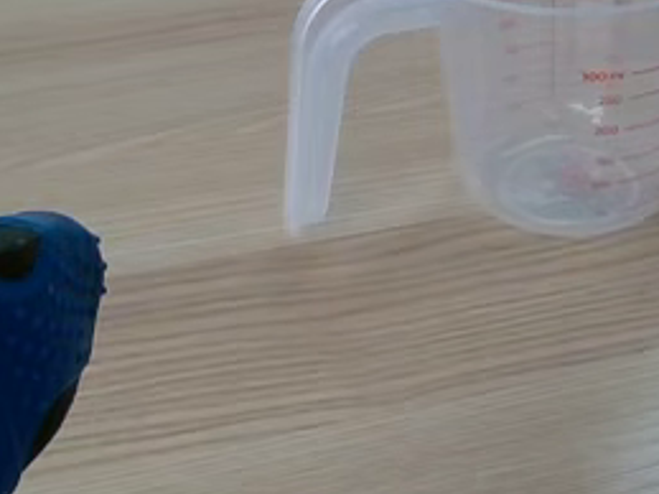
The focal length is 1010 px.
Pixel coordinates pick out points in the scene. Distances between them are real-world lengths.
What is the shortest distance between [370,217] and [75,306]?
0.777 ft

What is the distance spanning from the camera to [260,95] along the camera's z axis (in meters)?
0.413

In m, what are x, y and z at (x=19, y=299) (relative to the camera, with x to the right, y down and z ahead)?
(-0.029, 0.005, 0.096)

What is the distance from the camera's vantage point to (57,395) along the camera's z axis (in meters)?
0.105

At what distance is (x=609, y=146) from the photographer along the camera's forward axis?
0.282 m

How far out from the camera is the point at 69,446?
0.270m

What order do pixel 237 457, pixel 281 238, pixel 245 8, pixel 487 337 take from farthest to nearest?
pixel 245 8, pixel 281 238, pixel 487 337, pixel 237 457

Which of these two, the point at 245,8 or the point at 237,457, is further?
the point at 245,8

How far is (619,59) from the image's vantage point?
262mm

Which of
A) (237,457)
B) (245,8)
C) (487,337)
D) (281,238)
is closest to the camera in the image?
(237,457)

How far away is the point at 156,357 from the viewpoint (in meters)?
0.295

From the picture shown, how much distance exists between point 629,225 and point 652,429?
84mm

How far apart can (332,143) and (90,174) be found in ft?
0.361

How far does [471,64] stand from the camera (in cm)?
28.0

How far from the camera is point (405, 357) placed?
284 millimetres

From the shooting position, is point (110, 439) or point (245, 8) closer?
point (110, 439)

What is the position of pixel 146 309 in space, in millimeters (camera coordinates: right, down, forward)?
(-56, 19, 313)

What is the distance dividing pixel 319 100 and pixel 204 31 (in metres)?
0.183

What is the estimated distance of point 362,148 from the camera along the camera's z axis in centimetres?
37.3

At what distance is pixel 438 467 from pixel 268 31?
0.263 metres

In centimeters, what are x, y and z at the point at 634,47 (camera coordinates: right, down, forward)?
(8.0, -5.3, 26.0)

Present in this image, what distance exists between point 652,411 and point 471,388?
0.159ft

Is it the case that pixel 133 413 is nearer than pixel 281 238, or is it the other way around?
pixel 133 413
